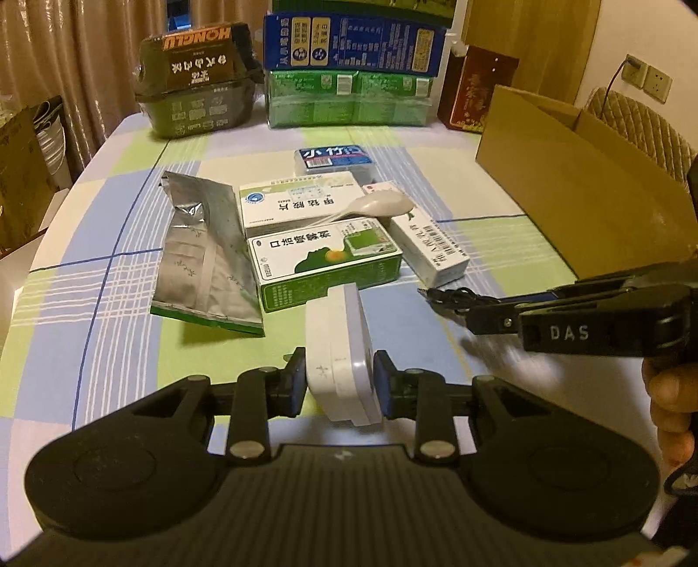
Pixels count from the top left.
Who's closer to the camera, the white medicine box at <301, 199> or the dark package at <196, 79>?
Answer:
the white medicine box
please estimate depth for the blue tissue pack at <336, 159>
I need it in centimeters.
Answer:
34.1 cm
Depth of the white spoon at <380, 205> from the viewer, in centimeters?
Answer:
28.2 cm
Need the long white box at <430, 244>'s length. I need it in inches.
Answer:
3.0 in
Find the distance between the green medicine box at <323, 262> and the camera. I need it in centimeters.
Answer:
23.9 cm
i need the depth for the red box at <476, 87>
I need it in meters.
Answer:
0.446 m
